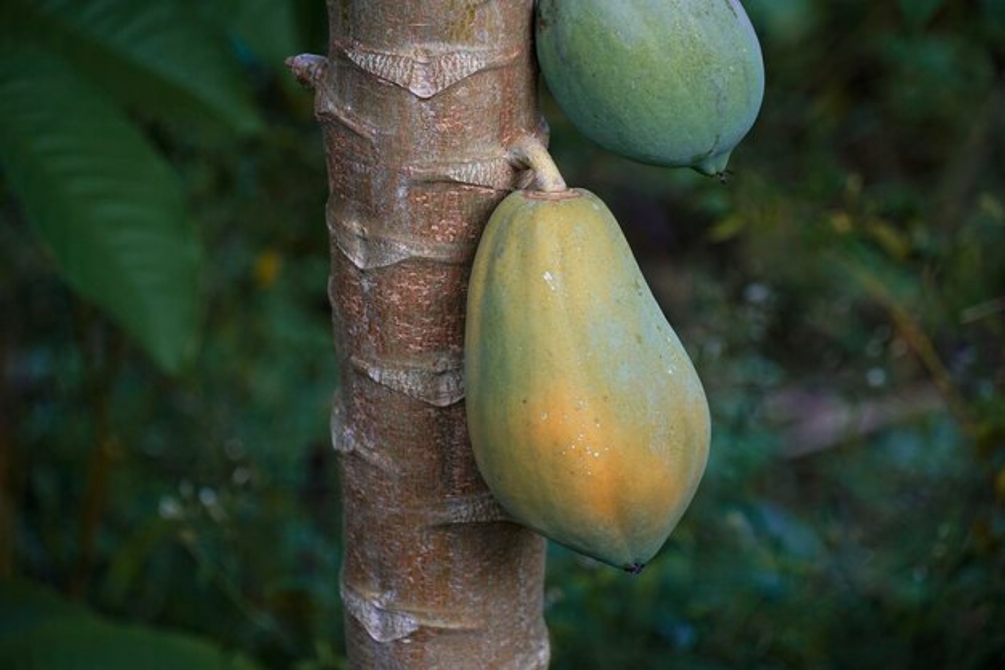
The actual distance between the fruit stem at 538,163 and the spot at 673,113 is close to 3 in.
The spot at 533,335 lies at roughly 41 in from the camera.
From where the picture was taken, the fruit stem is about 43 in away.
